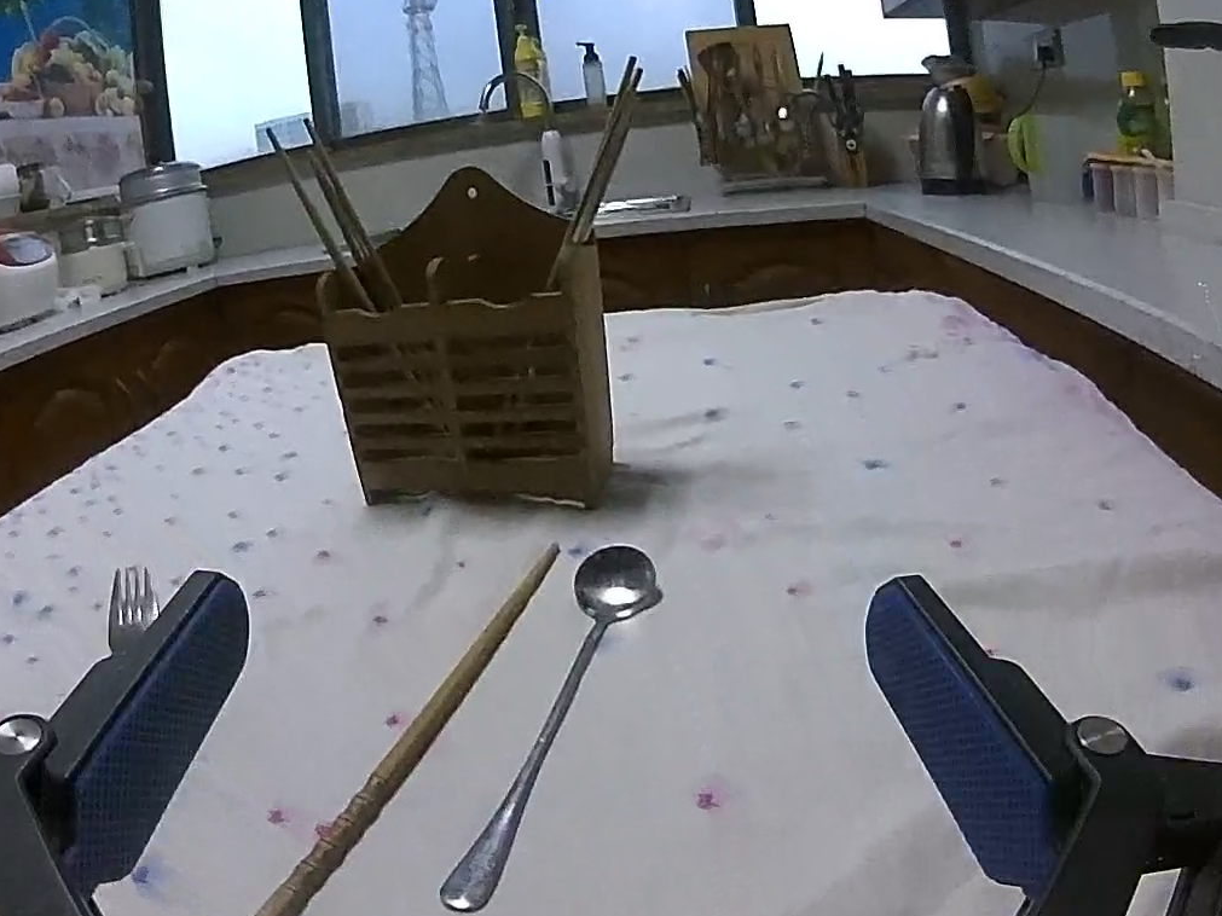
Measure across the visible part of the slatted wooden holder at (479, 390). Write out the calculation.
Actual size ≈ 18.9 cm
Edge pixels: (450, 177), (477, 496)
Size in pixels = √((477 − 450)² + (496 − 177)²) = 320 px
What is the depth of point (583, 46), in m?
2.054
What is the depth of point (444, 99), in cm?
215.9
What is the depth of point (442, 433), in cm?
41.0
